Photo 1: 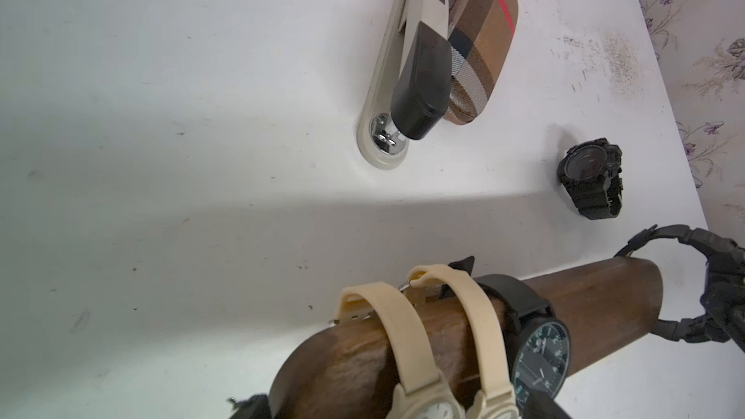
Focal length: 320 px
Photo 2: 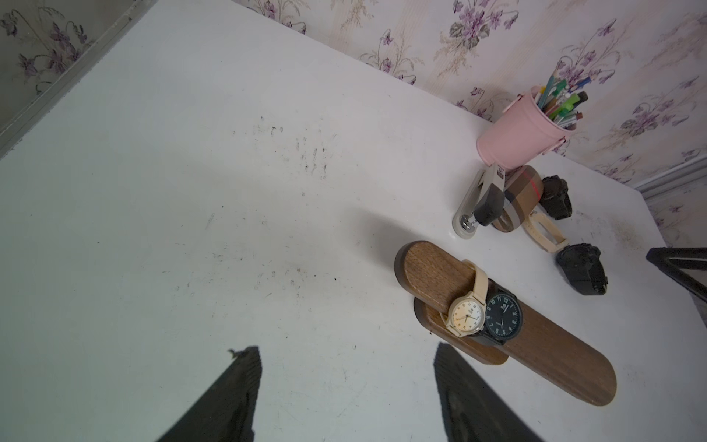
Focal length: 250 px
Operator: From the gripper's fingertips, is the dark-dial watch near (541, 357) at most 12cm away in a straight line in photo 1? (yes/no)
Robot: yes
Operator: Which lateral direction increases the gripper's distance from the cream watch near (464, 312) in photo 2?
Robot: left
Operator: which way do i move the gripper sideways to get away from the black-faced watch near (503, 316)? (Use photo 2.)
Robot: left
